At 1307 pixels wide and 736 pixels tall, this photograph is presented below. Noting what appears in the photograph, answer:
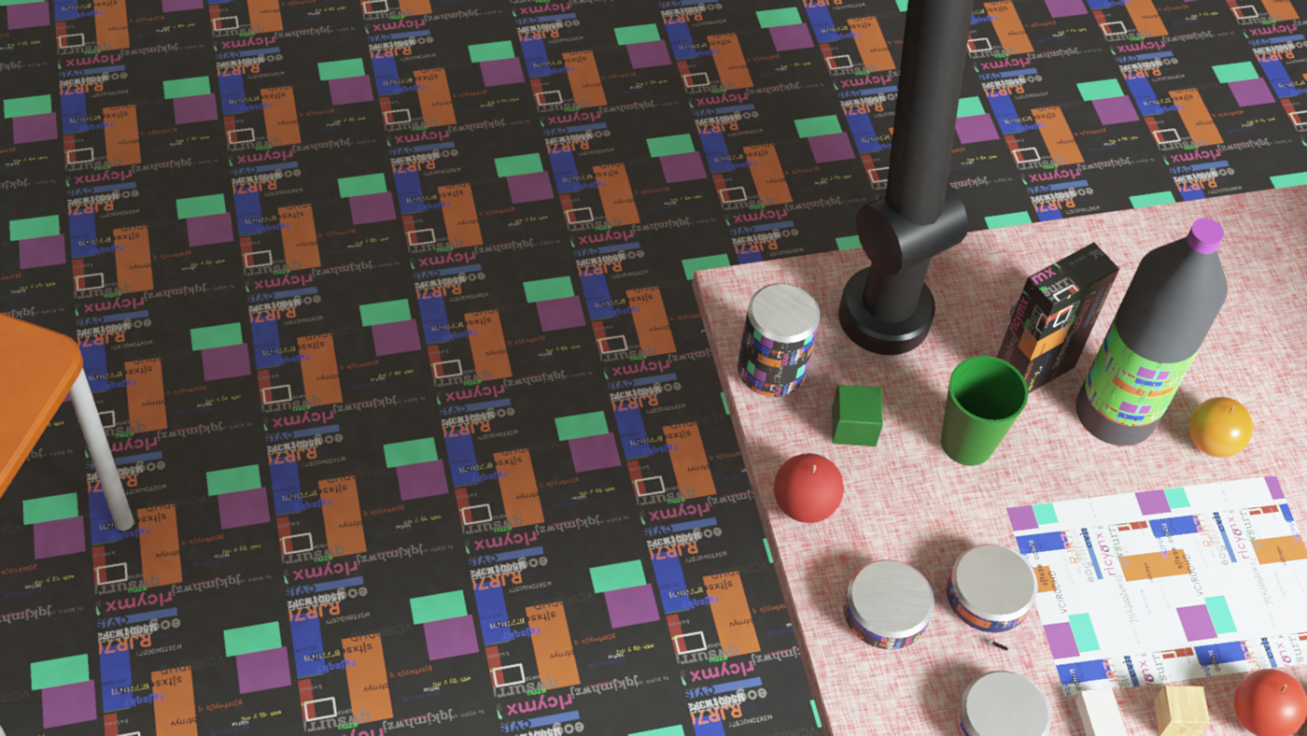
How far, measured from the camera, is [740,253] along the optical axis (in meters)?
3.247

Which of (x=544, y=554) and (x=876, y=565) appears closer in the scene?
(x=876, y=565)

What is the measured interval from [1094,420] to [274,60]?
6.486ft

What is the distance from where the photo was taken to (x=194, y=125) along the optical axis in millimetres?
3325

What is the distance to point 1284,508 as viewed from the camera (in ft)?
6.336

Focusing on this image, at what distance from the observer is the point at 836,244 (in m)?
3.273

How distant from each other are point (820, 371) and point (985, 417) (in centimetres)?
18.1

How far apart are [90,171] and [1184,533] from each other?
2100 mm

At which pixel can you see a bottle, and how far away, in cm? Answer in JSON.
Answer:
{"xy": [1154, 337], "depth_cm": 180.5}

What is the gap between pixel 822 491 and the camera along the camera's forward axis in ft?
6.023

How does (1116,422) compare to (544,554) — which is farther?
(544,554)

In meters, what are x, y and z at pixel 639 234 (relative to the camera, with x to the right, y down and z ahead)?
(-0.024, -0.233, 3.255)

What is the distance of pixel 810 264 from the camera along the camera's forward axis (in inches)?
81.42

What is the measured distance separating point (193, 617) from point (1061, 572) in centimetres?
144.4

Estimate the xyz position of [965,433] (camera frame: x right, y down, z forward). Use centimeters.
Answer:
(31.5, 6.6, 187.7)

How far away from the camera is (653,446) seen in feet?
9.888

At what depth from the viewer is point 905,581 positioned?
5.950 feet

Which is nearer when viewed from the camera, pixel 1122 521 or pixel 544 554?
pixel 1122 521
